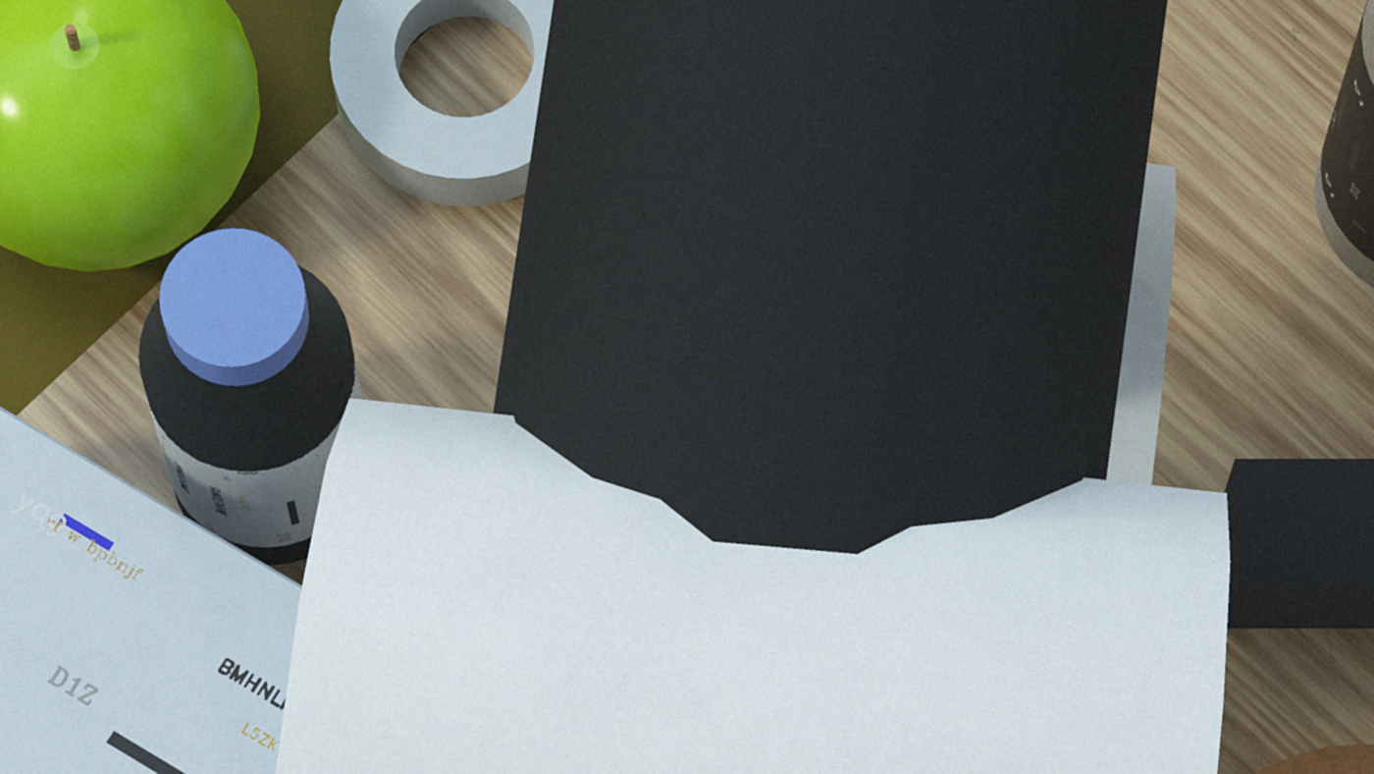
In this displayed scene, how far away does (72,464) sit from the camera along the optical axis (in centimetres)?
124.4

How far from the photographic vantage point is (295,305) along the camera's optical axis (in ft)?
3.94

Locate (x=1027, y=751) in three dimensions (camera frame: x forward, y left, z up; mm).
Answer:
(709, -41, -44)

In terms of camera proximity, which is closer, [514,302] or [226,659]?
[514,302]

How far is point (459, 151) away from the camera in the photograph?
1321 millimetres

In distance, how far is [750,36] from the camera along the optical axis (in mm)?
739

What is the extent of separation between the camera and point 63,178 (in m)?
1.28

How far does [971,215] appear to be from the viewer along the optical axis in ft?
2.42

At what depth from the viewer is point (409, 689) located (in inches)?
28.02

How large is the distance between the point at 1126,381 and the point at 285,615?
216 mm

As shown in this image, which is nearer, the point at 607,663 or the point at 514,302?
the point at 607,663

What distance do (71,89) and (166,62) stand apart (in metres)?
0.02

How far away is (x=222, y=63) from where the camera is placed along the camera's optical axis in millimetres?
1291

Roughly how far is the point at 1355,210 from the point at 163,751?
294 millimetres

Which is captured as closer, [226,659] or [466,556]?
[466,556]

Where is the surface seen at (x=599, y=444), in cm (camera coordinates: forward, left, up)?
(73.5, 1.1, -0.7)

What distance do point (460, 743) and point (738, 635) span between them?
3.7cm
